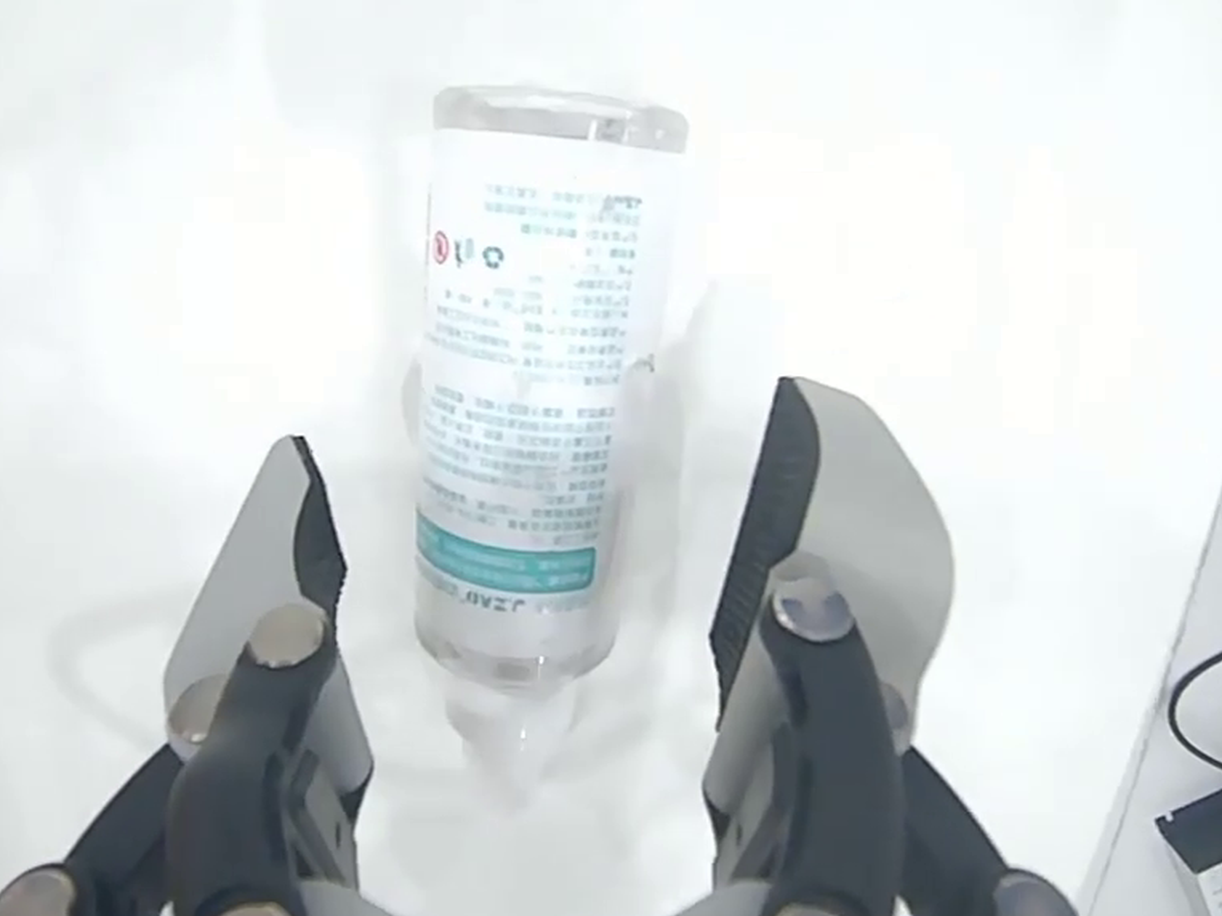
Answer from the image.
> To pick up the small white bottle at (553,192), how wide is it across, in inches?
1.4 in.
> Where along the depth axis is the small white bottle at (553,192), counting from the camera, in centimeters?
10.8 cm.
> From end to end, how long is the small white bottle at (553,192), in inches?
3.8 in.
